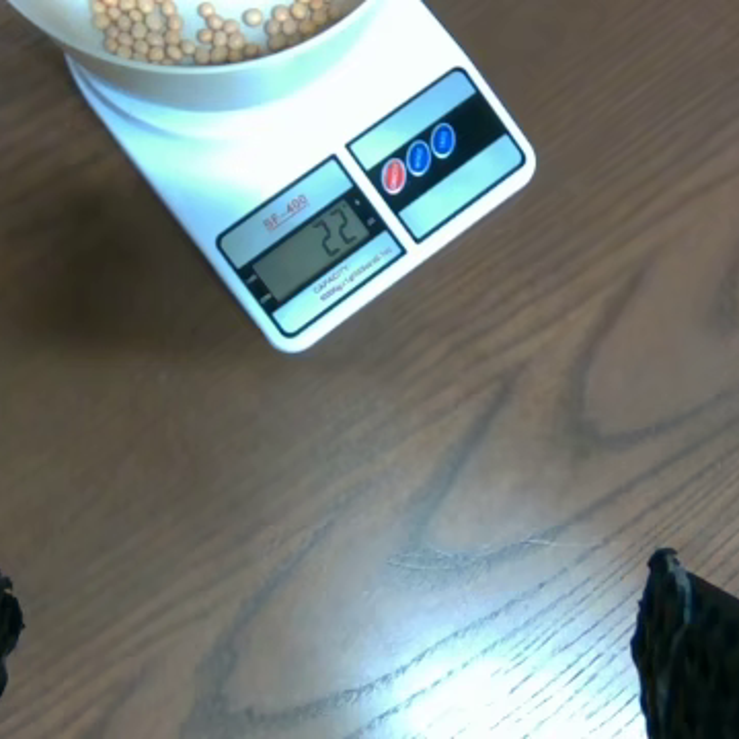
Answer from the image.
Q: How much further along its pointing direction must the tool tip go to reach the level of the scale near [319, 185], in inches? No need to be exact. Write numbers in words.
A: Nine inches.
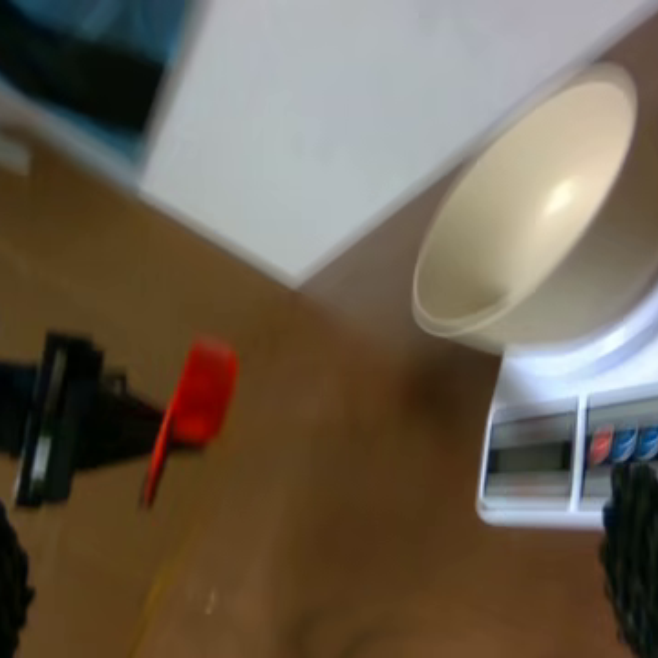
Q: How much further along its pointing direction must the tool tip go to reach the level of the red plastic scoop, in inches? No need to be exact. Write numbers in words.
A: Nine inches.
